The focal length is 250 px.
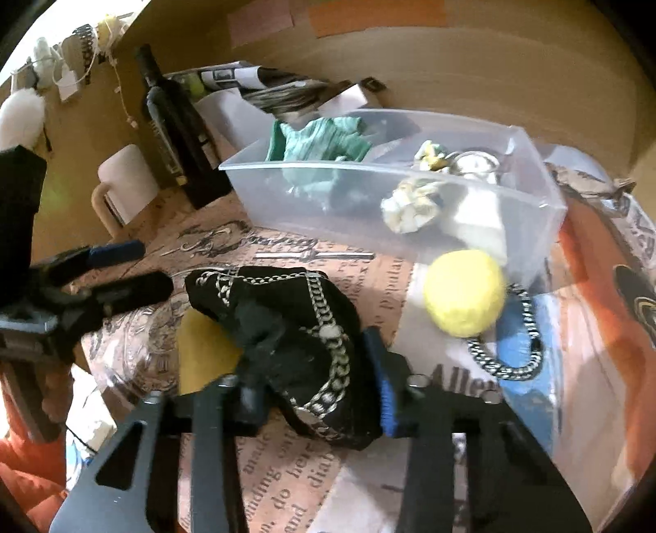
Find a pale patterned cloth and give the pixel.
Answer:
(410, 206)

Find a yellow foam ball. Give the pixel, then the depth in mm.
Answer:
[463,293], 109 mm

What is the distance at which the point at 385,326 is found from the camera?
0.145 m

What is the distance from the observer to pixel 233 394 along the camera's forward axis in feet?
0.239

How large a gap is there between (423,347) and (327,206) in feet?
0.375

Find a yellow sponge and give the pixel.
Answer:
(205, 353)

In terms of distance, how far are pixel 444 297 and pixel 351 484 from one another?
102 mm

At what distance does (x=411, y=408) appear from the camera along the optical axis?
2.57 inches

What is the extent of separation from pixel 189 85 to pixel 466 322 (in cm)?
44.4

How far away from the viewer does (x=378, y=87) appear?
0.304m

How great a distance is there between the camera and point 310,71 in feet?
1.075

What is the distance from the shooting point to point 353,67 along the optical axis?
29.5 cm

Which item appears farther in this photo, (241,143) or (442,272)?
(241,143)

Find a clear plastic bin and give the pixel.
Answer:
[410,173]

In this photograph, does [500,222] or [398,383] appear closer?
[398,383]

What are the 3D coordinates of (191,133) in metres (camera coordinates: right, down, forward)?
(-0.180, -0.191, 0.279)

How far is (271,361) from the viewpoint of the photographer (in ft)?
0.278

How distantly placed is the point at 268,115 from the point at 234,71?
8.8 cm

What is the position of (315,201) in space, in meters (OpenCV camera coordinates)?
(-0.004, -0.051, 0.181)

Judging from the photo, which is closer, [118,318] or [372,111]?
[118,318]

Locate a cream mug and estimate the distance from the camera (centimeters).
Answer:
(123, 180), 27.6 centimeters

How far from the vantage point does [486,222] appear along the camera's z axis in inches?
4.64

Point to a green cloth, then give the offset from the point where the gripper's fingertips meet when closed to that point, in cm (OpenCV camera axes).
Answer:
(323, 141), offset (0.0, -14.4, 6.0)
